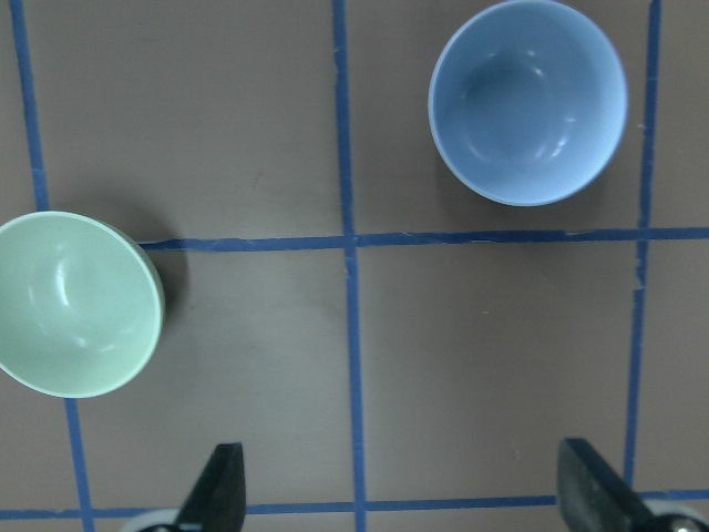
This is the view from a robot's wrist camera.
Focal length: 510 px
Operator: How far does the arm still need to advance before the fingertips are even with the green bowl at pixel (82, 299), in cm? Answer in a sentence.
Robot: The axial distance from the jaws to the green bowl at pixel (82, 299) is 24.6 centimeters.
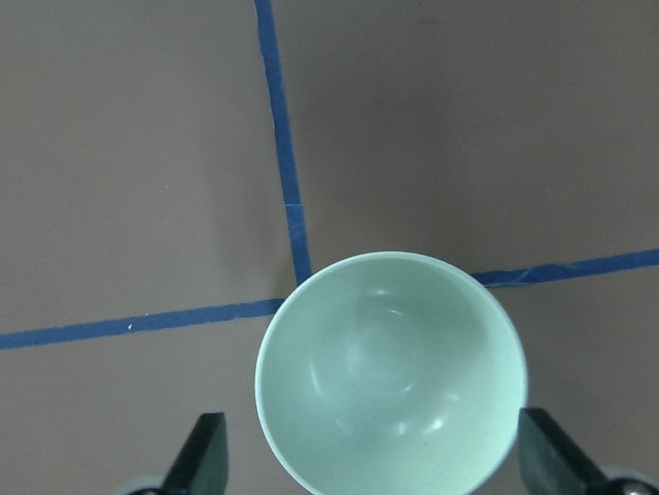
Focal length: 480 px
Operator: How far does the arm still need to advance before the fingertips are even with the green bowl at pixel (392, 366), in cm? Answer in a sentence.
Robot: The axial distance from the jaws to the green bowl at pixel (392, 366) is 11.6 centimeters.
